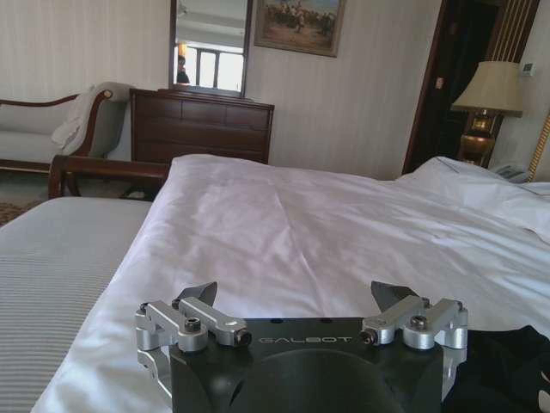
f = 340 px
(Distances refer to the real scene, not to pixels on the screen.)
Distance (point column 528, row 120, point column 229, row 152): 85.2 in
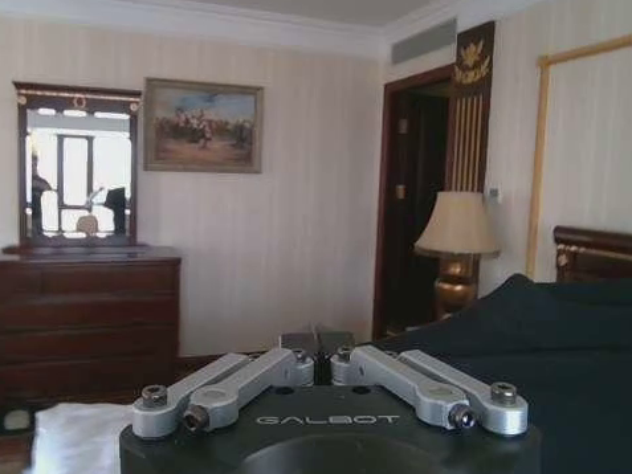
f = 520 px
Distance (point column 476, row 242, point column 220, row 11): 86.6 in
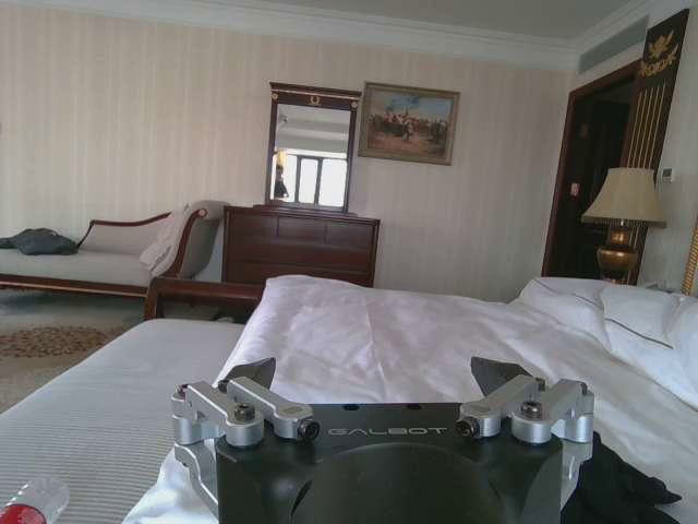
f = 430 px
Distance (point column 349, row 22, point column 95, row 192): 97.7 in
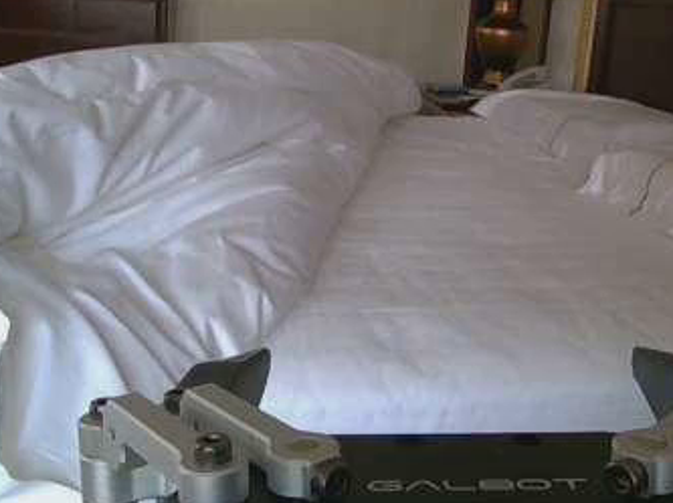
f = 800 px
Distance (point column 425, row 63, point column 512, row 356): 141.8 in
